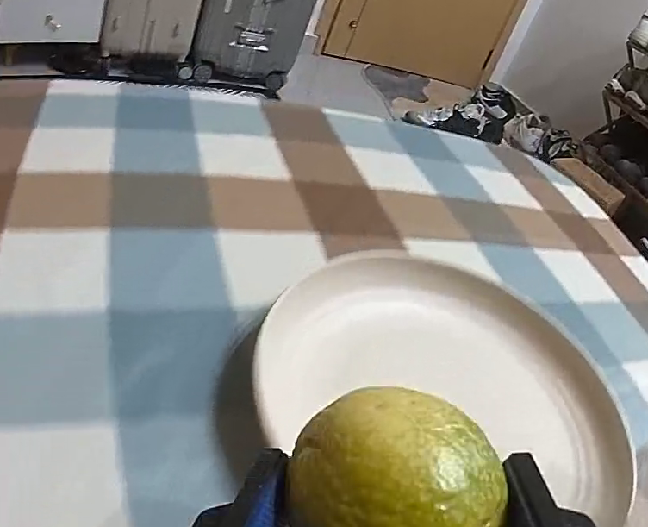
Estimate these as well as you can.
> How much distance separates the camera from the spot at <206, 220>, in cm?
34.0
> The spot at <260, 486> closer than the spot at <278, 96>? True or false?
True.
> In this picture, how far from the camera is the spot at <265, 420>, in cm?
20.3
> Quick one: the spot at <243, 280> nearer the lens than the spot at <527, 86>? True or false?
True.
> Camera-to-spot at <3, 402> range, in cm?
20.1
